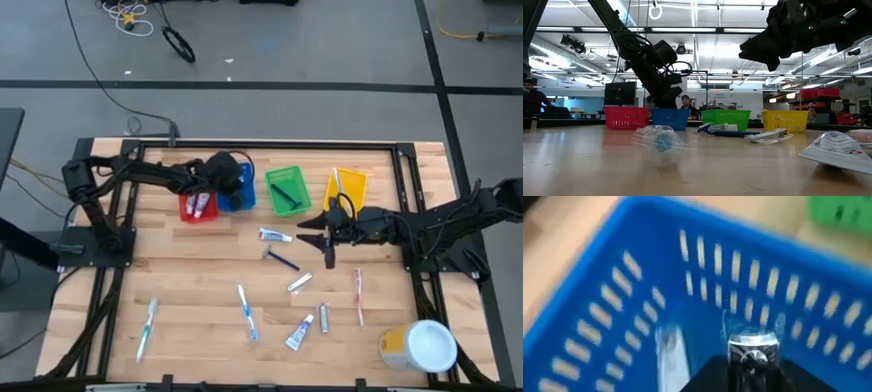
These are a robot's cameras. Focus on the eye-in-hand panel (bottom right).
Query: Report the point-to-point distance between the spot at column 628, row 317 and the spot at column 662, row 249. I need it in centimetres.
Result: 2.9
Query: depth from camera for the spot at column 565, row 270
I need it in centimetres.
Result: 17.5
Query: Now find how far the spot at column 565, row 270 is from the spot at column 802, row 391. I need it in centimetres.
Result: 13.8
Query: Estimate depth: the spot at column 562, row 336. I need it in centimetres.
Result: 10.8
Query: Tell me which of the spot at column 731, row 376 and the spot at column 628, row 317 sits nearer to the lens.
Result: spot at column 731, row 376
